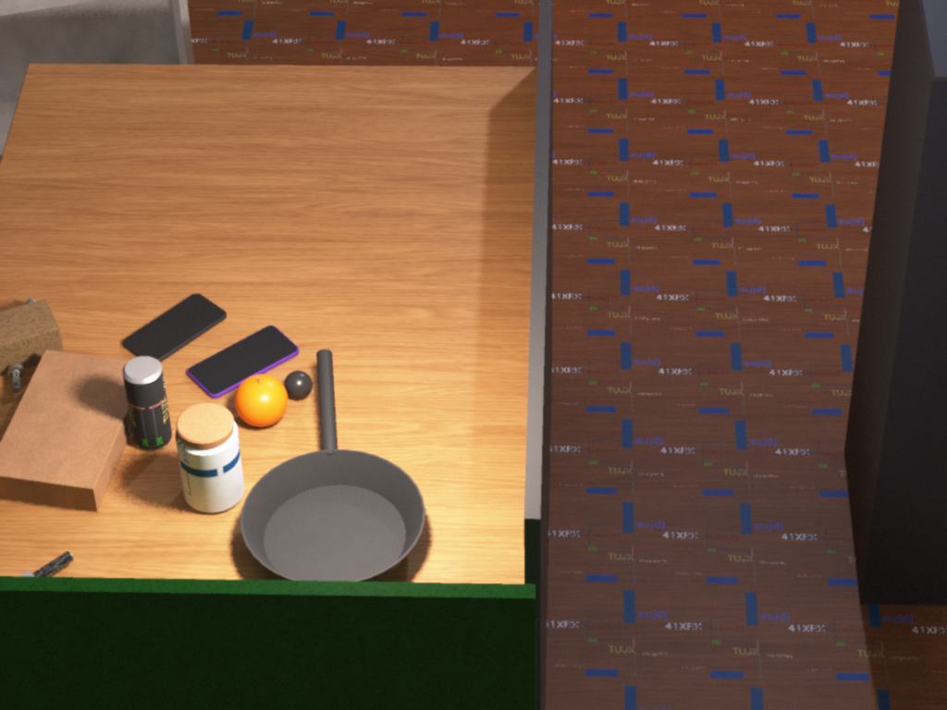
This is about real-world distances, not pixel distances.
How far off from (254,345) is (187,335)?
10.1 centimetres

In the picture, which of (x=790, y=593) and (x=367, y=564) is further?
(x=790, y=593)

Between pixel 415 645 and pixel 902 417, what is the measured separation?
1.283m

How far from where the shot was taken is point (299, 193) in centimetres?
366.7

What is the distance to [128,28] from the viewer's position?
4.404 metres

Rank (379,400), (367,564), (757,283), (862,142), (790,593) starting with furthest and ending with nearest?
(862,142) → (757,283) → (790,593) → (379,400) → (367,564)

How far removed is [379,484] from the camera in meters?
3.199

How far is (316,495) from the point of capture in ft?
10.505

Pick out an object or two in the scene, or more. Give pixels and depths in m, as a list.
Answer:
- jar [209, 458]: 3.111 m
- phone [175, 328]: 3.440 m

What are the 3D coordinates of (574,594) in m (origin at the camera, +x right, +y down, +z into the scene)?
(0.167, 0.397, 3.978)

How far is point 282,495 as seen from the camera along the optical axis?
3192 millimetres

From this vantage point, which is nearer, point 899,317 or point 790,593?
point 899,317

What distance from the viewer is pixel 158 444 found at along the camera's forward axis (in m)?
3.265

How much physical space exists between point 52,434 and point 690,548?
125.2 centimetres

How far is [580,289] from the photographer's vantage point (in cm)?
452.4

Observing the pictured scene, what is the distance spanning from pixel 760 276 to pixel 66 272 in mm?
1515

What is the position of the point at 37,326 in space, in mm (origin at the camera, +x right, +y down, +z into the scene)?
(-612, -40, 3376)

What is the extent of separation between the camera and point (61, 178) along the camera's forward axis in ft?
12.152
